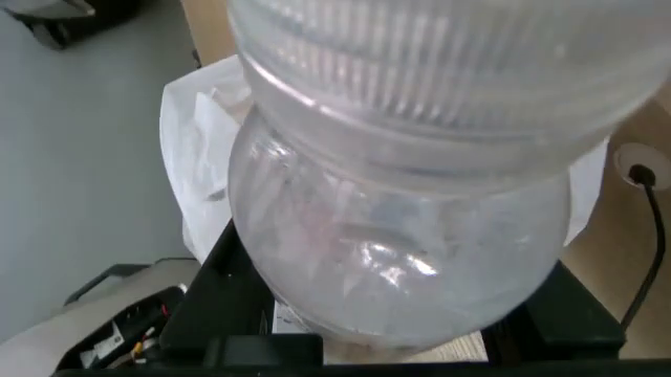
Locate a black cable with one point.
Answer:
[661,243]

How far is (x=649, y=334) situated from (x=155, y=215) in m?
0.999

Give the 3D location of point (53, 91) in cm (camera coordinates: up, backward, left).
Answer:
(33.6, -117.8, 98.0)

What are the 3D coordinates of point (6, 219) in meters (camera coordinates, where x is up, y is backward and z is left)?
(-0.090, -0.958, 0.930)

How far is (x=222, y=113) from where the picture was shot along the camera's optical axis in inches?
11.29

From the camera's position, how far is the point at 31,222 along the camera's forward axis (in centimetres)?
94.9

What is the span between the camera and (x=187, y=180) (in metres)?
0.262

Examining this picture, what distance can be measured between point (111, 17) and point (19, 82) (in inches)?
15.67

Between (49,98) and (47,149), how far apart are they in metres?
0.223

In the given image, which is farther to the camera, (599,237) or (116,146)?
(116,146)

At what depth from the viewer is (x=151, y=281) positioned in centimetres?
75.5

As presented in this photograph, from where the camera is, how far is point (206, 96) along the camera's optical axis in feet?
0.961

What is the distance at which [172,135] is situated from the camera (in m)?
0.269

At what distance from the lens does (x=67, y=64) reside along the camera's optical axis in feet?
4.061

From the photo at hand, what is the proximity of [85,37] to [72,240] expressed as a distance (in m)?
0.806

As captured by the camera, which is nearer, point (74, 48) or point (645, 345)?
point (645, 345)

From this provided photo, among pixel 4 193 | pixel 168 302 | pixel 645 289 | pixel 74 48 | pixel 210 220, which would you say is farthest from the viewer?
pixel 74 48

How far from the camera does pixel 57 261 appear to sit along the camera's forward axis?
2.930ft
